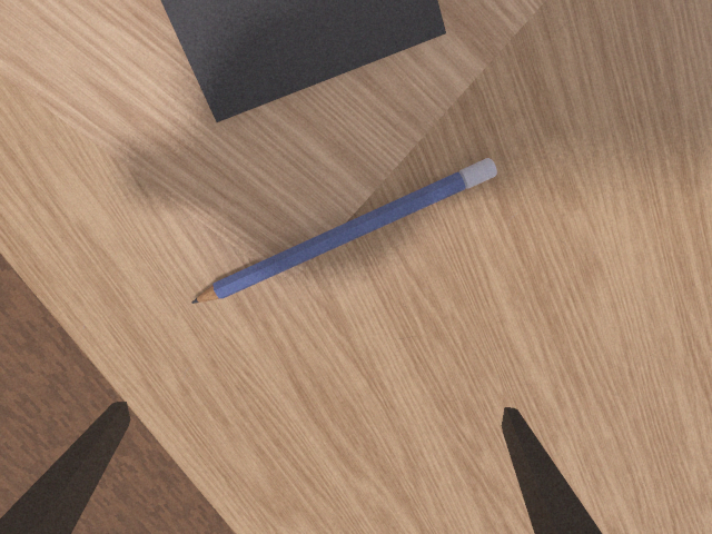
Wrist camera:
Determine if the surface at [452, 346] is positioned left of the end effector.
No.
If the end effector should aim straight at the pencil, what in-plane move is needed?
Right by 6 millimeters and up by 3 millimeters.
left/right distance from the fingertips to the surface at [100, 263]
Left by 105 millimeters.
